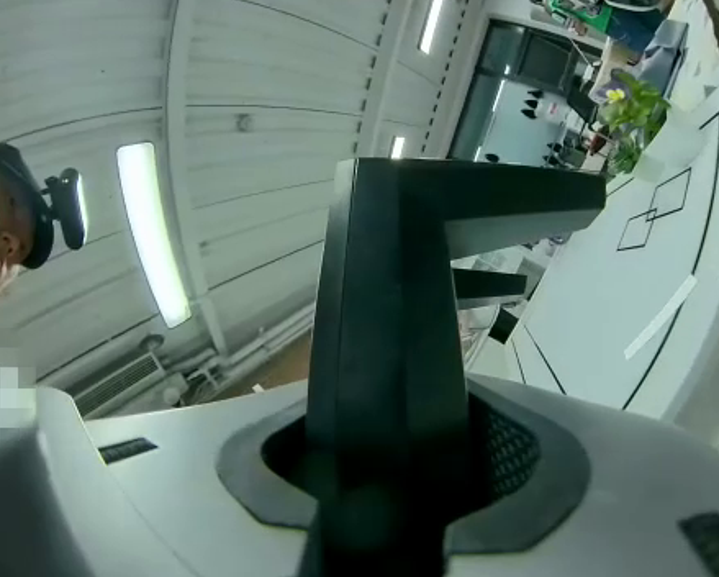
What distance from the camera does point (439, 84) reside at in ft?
9.47

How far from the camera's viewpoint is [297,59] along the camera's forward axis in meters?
1.45

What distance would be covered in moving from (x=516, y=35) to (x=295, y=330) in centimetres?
528.8

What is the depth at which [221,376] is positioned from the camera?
2287mm

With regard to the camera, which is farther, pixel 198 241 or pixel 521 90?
pixel 521 90

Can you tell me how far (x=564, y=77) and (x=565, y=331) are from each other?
433.6 centimetres

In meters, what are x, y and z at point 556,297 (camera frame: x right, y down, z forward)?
(0.520, 0.041, 0.538)

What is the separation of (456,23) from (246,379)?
5.43m

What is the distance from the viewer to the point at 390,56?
1785mm

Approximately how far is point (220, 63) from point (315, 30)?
0.83m

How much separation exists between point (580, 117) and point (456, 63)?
209.9 cm

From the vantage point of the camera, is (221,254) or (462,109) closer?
(221,254)

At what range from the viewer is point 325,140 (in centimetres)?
216.6

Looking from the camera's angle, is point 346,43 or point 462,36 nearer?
point 346,43

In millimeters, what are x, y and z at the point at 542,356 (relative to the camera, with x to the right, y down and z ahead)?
(393, 165, 452)

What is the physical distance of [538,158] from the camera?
9.480 feet

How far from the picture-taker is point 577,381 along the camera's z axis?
0.27 metres

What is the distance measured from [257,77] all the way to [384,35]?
1425 millimetres

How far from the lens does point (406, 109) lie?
2747mm

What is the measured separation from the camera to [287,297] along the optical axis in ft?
10.14

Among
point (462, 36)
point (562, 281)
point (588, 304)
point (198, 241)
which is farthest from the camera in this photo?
point (462, 36)

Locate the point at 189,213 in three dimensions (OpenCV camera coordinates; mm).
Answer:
(-1129, -443, 1461)

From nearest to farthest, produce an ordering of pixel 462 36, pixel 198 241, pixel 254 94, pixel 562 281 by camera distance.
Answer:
1. pixel 562 281
2. pixel 254 94
3. pixel 198 241
4. pixel 462 36
